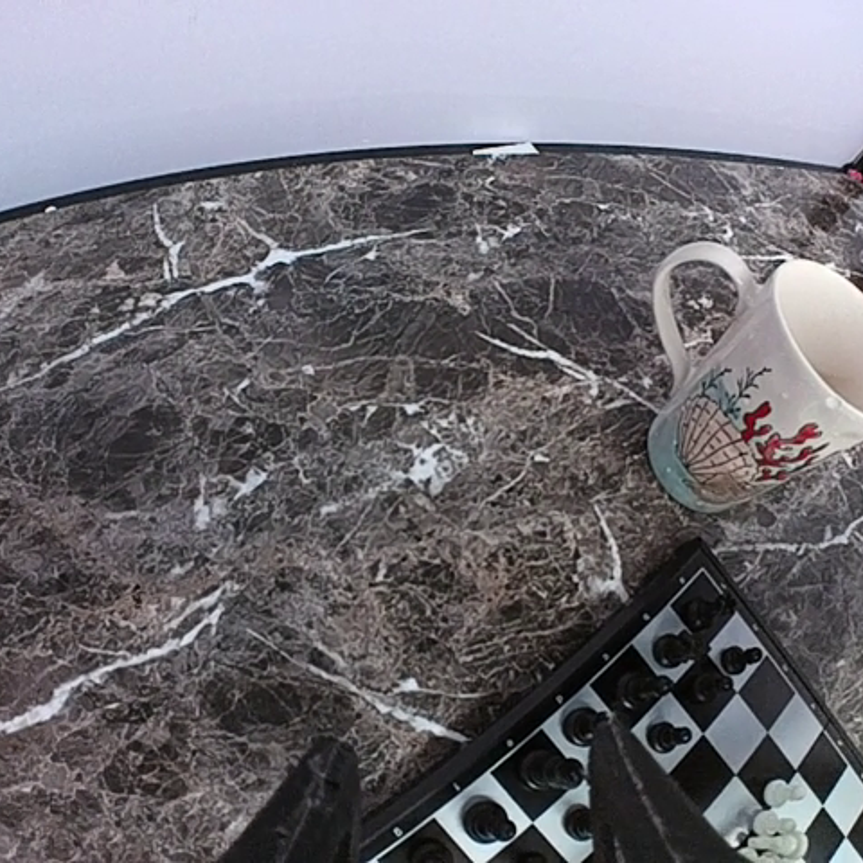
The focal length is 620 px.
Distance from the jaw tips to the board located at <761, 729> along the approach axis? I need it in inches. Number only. 5.1
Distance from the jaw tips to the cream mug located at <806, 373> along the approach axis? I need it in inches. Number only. 6.3
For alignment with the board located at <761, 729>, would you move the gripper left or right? right
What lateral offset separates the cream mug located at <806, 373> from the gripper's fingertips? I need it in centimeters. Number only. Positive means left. -14.2
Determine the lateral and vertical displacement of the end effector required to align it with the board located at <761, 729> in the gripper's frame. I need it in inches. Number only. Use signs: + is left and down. [-6.2, 6.7]
